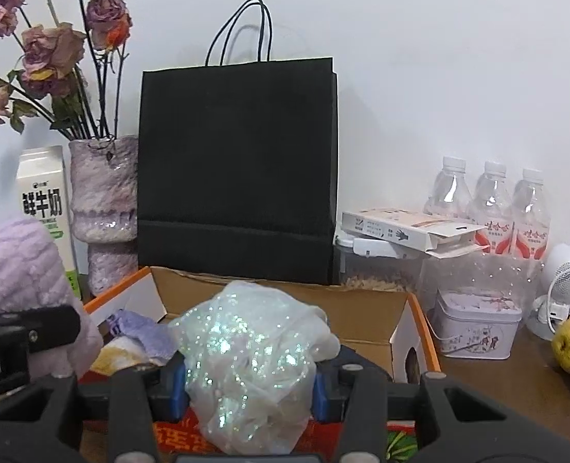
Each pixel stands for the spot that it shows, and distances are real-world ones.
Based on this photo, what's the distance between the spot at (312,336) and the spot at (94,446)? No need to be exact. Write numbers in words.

Nine inches

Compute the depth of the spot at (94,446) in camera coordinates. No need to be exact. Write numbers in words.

Nine inches

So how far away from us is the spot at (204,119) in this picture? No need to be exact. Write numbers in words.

Seventeen inches

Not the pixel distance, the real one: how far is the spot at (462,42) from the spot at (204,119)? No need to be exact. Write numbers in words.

Fifteen inches

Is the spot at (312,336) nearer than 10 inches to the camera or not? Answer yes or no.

Yes

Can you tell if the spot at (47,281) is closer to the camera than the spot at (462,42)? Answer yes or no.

Yes

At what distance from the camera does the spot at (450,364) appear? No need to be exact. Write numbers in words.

Sixteen inches

